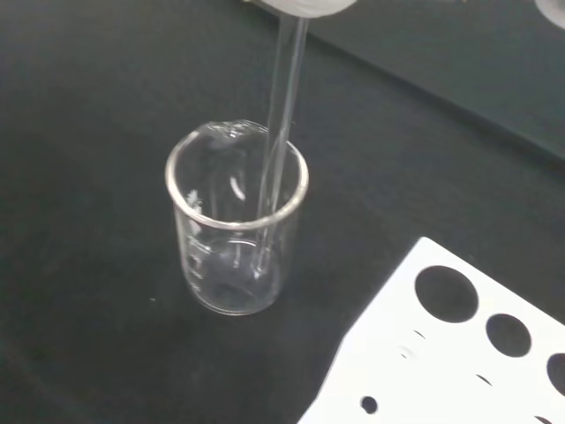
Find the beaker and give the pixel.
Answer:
(236, 231)

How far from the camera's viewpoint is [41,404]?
0.282 metres

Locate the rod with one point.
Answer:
[281,132]

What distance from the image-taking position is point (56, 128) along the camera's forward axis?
1.311 feet

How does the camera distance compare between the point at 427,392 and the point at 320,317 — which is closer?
the point at 427,392

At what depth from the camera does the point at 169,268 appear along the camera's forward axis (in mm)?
338

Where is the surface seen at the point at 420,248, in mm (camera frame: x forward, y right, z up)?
(365, 92, -24)

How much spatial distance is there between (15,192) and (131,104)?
0.111m

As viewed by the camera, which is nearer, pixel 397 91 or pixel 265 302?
pixel 265 302

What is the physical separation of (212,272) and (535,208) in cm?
25.2

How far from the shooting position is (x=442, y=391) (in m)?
0.305

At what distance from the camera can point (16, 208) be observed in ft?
1.160

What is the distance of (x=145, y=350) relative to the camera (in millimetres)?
305

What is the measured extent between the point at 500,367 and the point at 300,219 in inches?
6.04

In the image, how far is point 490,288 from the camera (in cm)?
35.0

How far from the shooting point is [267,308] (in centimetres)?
32.8

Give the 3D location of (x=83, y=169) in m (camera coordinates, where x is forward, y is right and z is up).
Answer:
(0.379, -0.141, 0.030)

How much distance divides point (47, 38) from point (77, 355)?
0.291 meters
